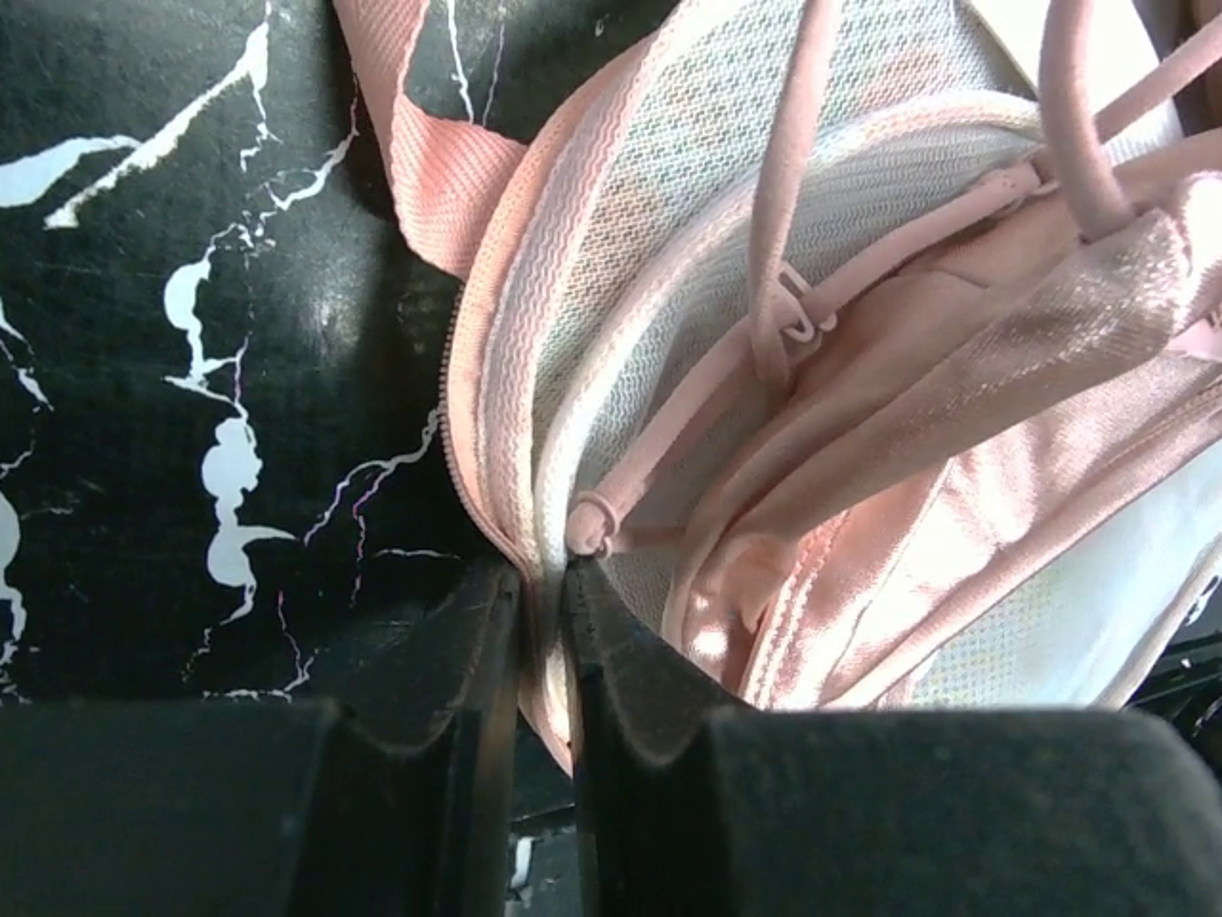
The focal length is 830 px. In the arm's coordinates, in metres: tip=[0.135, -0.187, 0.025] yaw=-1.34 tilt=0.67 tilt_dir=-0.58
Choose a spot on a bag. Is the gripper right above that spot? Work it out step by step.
Bag: at (850, 440)
Spot straight below the gripper: (539, 564)
Offset right in the picture ≈ 0.039 m
Offset up in the picture ≈ 0.028 m
Picture right, in the arm's axes = (cos(yaw), sin(yaw)) = (cos(-1.34), sin(-1.34)) = (0.229, -0.973)
Picture up, in the arm's axes = (-sin(yaw), cos(yaw)) = (0.973, 0.229)
Move = offset right × picture right + offset up × picture up = 0.039 × (0.229, -0.973) + 0.028 × (0.973, 0.229) = (0.036, -0.032) m
New position = tip + move = (0.135, -0.187) + (0.036, -0.032) = (0.171, -0.219) m
Distance to move = √(0.036² + (-0.032)²) = 0.048 m
Lined up (within 0.02 m)? 0.048 ≥ 0.02, so no
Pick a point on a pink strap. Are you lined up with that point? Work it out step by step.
Pink strap: at (451, 161)
Spot straight below the gripper: (539, 564)
Offset right in the picture ≈ -0.013 m
Offset up in the picture ≈ 0.070 m
Picture right, in the arm's axes = (cos(yaw), sin(yaw)) = (cos(-1.34), sin(-1.34)) = (0.229, -0.973)
Picture up, in the arm's axes = (-sin(yaw), cos(yaw)) = (0.973, 0.229)
Move = offset right × picture right + offset up × picture up = -0.013 × (0.229, -0.973) + 0.070 × (0.973, 0.229) = (0.065, 0.029) m
New position = tip + move = (0.135, -0.187) + (0.065, 0.029) = (0.200, -0.158) m
Distance to move = √(0.065² + 0.029²) = 0.071 m
Lined up (within 0.02 m)? 0.071 ≥ 0.02, so no
